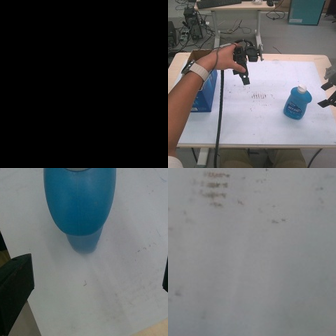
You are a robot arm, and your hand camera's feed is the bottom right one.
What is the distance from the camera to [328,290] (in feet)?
1.008

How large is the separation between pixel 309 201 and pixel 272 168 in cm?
5.5

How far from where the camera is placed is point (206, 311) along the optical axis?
0.305 metres

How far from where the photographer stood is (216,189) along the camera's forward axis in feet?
0.922

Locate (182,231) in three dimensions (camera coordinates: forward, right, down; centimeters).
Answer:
(28.7, -8.2, -2.4)

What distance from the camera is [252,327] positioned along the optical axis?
31.1cm

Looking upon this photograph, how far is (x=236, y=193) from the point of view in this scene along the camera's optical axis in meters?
0.283

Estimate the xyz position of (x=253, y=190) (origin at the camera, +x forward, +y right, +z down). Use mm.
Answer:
(283, 1, -69)

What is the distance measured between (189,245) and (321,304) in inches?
6.78

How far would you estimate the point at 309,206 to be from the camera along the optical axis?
28.9cm

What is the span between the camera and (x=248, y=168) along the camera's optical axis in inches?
10.97

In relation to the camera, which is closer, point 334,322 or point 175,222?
point 175,222

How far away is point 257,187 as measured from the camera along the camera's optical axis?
11.13 inches

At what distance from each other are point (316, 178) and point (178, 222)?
16.3 cm

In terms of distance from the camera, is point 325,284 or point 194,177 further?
point 325,284

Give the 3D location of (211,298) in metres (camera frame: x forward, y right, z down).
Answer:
(0.303, -0.050, 0.057)

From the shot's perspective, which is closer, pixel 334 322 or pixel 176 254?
pixel 176 254

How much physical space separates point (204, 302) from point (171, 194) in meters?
0.134

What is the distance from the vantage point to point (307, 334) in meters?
0.316

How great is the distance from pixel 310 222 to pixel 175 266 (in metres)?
0.165
